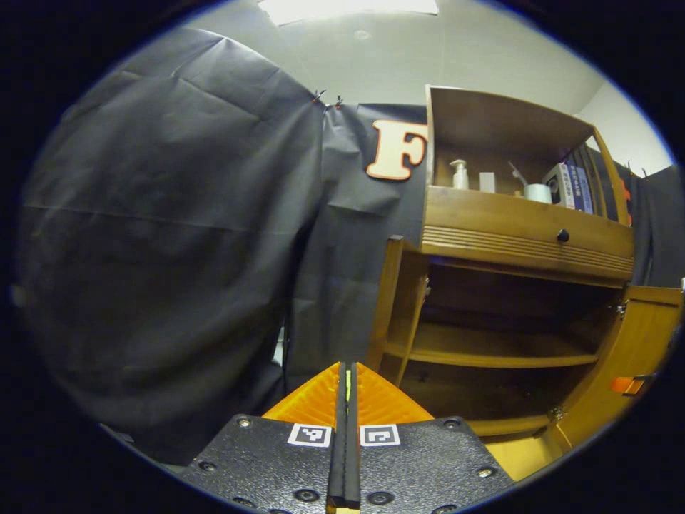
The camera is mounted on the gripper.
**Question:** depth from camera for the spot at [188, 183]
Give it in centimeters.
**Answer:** 40.3 centimetres

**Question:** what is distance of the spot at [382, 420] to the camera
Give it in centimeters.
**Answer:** 7.4 centimetres

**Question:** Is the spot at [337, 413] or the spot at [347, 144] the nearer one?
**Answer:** The spot at [337, 413]

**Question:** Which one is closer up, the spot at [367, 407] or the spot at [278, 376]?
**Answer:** The spot at [367, 407]

